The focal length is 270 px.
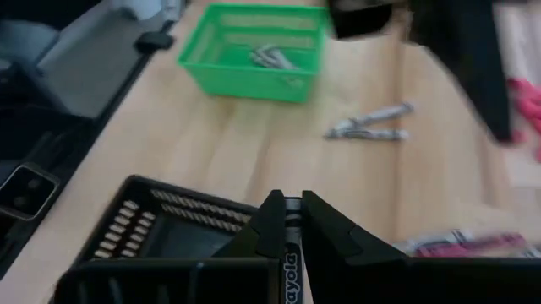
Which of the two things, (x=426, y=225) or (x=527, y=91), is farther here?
(x=527, y=91)

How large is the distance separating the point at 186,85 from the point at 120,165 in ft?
0.410

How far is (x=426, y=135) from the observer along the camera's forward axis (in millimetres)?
273

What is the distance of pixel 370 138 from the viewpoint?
27.9 centimetres

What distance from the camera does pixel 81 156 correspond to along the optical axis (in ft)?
0.993

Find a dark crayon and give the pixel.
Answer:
(291, 245)

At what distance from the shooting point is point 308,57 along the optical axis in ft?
1.120

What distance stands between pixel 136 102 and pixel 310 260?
0.322 metres

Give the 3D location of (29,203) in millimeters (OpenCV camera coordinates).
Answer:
(-222, 47, 252)

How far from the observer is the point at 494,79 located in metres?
0.110

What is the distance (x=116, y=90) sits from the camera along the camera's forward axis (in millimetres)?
347

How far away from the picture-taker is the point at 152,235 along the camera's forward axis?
245mm

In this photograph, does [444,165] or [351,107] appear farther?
[351,107]

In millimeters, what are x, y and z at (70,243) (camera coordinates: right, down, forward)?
(-185, 84, 253)

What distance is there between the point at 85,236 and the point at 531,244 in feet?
1.243

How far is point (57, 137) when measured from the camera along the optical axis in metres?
0.304

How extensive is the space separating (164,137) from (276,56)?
0.168 m

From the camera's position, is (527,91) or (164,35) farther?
(164,35)
